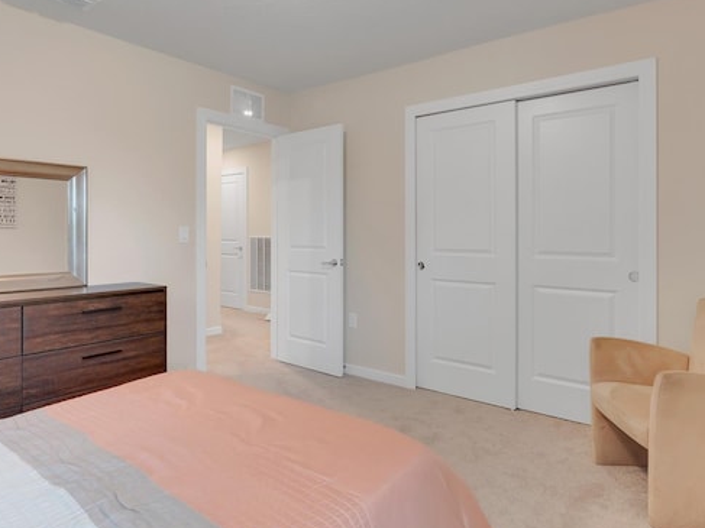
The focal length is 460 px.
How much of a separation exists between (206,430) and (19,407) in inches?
63.4

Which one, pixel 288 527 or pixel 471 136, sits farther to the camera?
pixel 471 136

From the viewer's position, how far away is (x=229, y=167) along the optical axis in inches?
284

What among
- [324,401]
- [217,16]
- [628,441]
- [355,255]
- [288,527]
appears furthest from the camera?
[355,255]

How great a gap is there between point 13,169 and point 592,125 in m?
3.34

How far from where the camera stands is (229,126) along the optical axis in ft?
12.2

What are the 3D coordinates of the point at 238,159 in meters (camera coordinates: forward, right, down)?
(7.05, -1.73, -1.59)

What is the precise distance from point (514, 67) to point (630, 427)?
2226 mm

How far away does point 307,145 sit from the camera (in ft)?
12.9

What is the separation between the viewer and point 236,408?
141cm

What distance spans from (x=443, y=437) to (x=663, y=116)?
7.07 feet

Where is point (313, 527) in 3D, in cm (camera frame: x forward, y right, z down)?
(85, -7, 48)

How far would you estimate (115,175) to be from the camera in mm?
3049

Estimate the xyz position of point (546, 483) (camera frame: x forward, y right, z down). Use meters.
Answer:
(2.10, 0.89, 1.01)

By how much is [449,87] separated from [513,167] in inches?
30.3

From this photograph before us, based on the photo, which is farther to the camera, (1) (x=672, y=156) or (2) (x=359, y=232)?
(2) (x=359, y=232)

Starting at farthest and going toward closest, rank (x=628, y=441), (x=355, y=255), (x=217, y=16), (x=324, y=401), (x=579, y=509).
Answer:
1. (x=355, y=255)
2. (x=324, y=401)
3. (x=217, y=16)
4. (x=628, y=441)
5. (x=579, y=509)

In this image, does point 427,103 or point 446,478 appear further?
point 427,103

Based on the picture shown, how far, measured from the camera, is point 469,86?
10.3 ft

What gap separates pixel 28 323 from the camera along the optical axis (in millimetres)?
2314

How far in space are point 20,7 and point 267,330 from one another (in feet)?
12.5

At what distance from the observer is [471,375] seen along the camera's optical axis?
322 centimetres

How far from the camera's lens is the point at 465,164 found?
318 centimetres
